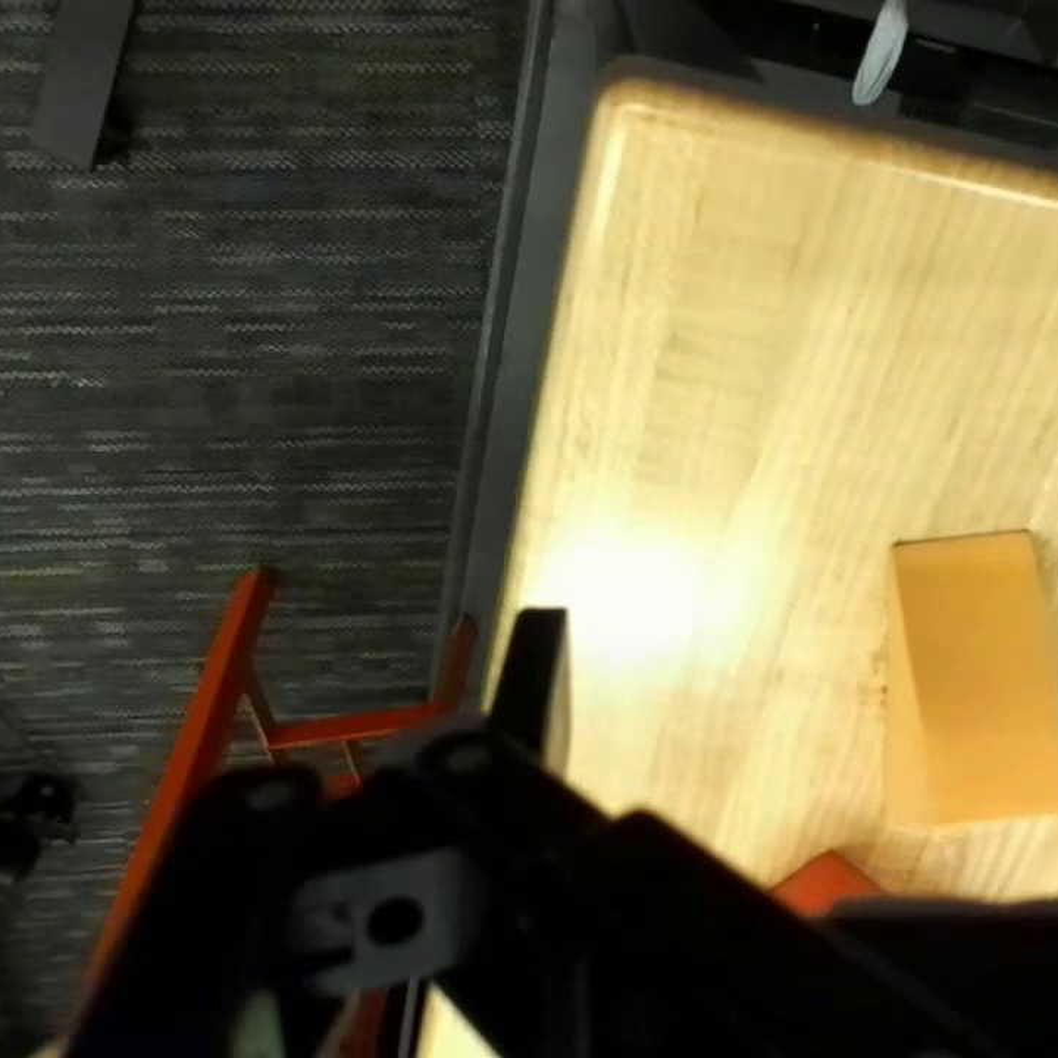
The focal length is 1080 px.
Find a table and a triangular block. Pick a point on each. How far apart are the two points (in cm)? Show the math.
Table: pixel (847, 366), depth ≈ 26.4 cm
Triangular block: pixel (985, 676), depth ≈ 27.8 cm
Offset across the image ≈ 8.7 cm
Depth offset = 27.8 - 26.4 = 1.4 cm
Straight-line distance = sqrt(offset across the image^2 + depth offset^2) = sqrt(8.7^2 + 1.4^2) = 8.8 cm
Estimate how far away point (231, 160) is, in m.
1.144
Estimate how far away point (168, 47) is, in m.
1.083
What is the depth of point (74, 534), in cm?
131.0
